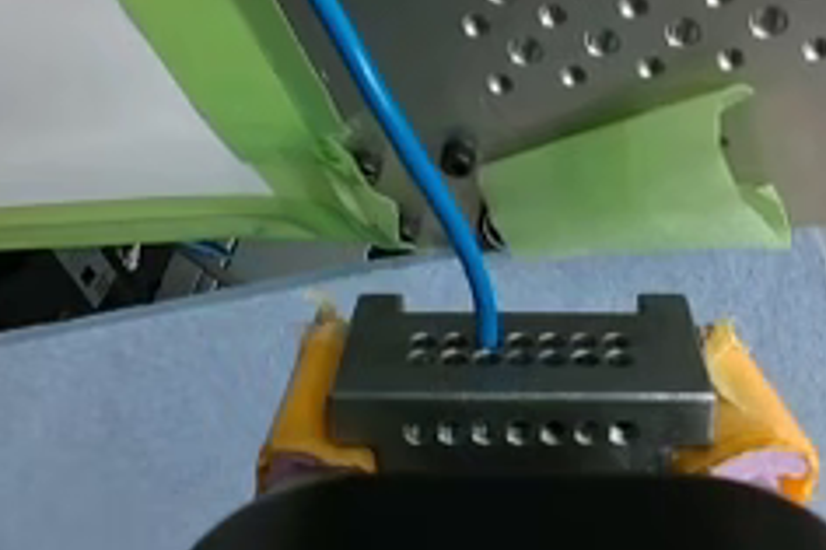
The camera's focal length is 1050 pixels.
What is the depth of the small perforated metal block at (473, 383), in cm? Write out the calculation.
Actual size ≈ 3.8 cm
Endpoints: (337, 383), (708, 383)
Size in the image = 708 - 337 = 371 px
Distance from the camera = focal length · actual size / size in the image = 1050 · 3.8 / 371 = 10.8 cm
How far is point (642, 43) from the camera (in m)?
0.26
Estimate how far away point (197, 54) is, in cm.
29.0
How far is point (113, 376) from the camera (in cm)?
37.2
